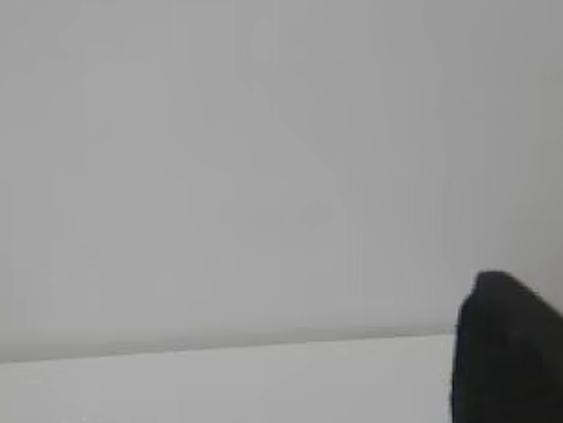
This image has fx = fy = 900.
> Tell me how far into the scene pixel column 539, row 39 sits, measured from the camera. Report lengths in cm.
64.8 cm.
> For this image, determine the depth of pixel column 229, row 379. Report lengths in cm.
70.5 cm.
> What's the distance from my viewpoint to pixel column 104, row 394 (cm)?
68.7 cm.
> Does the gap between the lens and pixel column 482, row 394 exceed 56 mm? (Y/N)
Y.
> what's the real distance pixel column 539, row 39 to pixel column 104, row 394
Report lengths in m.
0.409 m.
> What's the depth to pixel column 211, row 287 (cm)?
72.5 cm.
